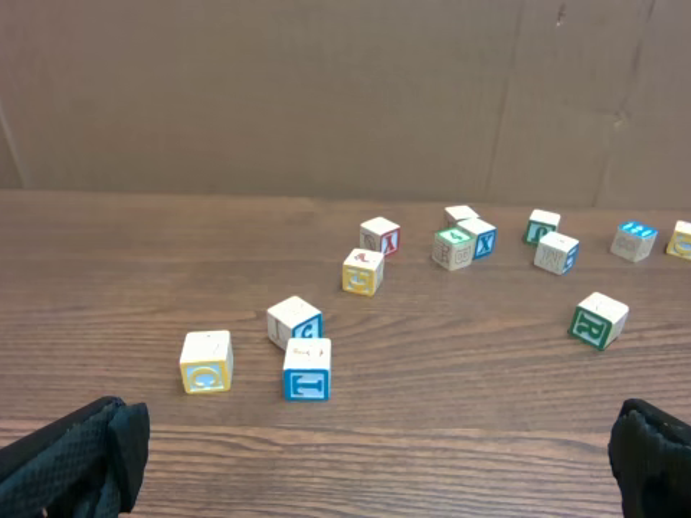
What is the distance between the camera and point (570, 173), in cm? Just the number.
59.4

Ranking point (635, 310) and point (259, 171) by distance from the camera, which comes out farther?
point (259, 171)

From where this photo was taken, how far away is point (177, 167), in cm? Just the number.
63.9

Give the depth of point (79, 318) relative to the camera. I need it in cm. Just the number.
39.3

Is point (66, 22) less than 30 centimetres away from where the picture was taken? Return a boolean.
false

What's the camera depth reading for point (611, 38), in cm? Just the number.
51.2

